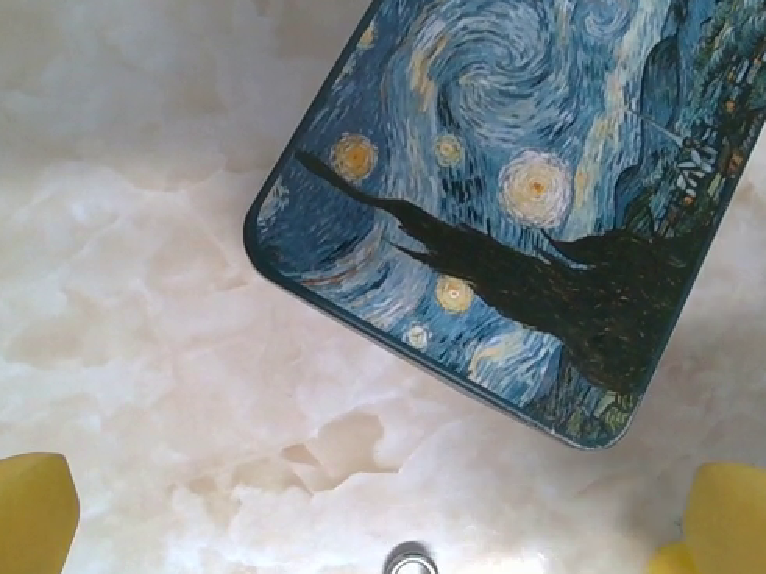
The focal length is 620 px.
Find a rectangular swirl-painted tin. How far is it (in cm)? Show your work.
Position in the image: (537, 153)
Edge pixels: (359, 28), (716, 220)
Apparent span = sqrt((716 - 359)^2 + (220 - 28)^2) = 405 px
True span: about 12.6 cm
Depth = focal length * true span / apparent span = 620 * 12.6 / 405 = 19.3 cm
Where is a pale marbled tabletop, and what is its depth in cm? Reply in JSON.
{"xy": [75, 197], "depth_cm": 22.4}
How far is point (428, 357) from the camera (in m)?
0.171
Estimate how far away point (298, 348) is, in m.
0.238
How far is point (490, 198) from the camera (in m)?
0.177
